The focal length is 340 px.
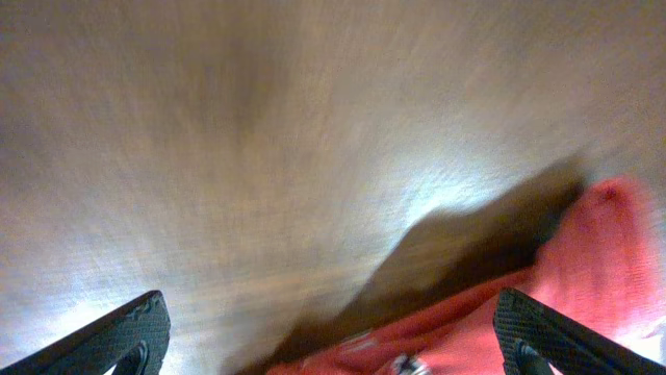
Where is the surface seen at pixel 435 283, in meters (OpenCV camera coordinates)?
(0.055, 0.052, 0.184)

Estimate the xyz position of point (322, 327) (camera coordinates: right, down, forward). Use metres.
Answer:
(-0.006, 0.072, 0.175)

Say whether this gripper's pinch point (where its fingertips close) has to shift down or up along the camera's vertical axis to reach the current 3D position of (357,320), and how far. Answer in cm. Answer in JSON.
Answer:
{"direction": "down", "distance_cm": 3.6}

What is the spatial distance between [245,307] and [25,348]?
0.089 metres

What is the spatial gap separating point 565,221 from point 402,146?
0.353 ft

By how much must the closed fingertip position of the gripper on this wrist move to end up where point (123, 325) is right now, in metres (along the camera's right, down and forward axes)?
(-0.046, -0.003, -0.020)

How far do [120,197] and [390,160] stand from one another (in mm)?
111

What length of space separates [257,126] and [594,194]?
0.584ft

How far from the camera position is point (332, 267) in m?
0.164

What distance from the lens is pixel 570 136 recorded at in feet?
0.567

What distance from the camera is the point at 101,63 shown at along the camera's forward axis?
11.2 centimetres

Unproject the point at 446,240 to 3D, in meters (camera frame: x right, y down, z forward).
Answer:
(0.059, 0.027, 0.175)

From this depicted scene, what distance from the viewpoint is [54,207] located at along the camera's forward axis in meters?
0.124

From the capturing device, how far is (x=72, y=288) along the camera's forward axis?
5.34 inches

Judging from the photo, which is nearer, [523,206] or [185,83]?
[185,83]

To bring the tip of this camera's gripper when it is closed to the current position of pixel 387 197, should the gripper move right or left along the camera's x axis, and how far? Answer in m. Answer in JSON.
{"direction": "right", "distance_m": 0.026}

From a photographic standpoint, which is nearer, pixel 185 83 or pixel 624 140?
pixel 185 83

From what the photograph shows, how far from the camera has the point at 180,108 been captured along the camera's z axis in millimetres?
123

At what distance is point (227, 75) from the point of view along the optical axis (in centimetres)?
12.3

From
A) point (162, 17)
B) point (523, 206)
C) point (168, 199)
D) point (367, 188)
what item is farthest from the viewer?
point (523, 206)

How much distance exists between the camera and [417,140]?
0.497ft

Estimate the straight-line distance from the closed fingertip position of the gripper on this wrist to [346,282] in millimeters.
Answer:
75

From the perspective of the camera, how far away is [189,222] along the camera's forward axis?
0.139 m

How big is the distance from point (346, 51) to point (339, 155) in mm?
42

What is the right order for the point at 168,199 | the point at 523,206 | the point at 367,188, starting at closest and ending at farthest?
the point at 168,199
the point at 367,188
the point at 523,206

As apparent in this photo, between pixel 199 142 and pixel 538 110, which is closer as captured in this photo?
pixel 199 142

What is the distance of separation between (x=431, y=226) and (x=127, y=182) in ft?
0.446
